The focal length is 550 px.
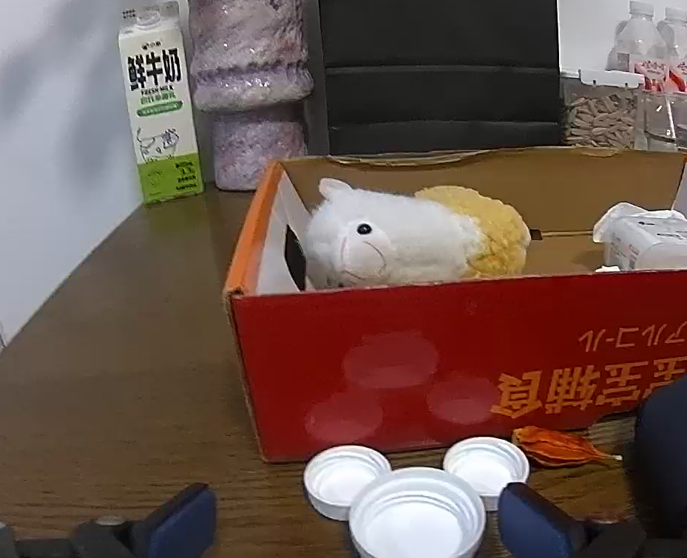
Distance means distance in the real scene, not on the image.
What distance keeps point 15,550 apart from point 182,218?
19.34 inches

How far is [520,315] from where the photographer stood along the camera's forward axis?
17.6cm

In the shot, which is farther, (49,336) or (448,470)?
(49,336)

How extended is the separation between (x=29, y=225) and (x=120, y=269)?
42.4cm

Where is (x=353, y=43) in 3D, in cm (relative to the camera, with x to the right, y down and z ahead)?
(0.9, -25.1, 54.8)

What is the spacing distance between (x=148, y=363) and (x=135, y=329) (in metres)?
0.049

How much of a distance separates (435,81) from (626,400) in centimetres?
44.9

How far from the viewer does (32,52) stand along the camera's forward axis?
634 mm

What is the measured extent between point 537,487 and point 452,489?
0.042m

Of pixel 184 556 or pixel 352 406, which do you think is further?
pixel 352 406

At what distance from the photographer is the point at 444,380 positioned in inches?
7.31

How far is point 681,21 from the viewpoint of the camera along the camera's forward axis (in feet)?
1.942

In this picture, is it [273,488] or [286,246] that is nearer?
[273,488]

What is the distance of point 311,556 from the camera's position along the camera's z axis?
162 millimetres

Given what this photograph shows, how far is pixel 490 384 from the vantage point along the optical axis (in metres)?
0.187

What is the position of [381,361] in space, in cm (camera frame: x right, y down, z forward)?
(1.3, 2.7, 18.1)

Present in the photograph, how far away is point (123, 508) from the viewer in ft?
0.613

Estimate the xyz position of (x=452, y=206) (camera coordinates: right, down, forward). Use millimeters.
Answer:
(57, -39, 284)

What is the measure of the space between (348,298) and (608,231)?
0.747 ft

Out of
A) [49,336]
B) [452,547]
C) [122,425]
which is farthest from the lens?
[49,336]

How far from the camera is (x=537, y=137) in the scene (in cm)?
57.7

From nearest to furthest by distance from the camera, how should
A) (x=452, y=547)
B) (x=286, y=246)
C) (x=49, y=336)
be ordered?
(x=452, y=547) → (x=286, y=246) → (x=49, y=336)

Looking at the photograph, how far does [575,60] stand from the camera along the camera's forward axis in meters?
0.653
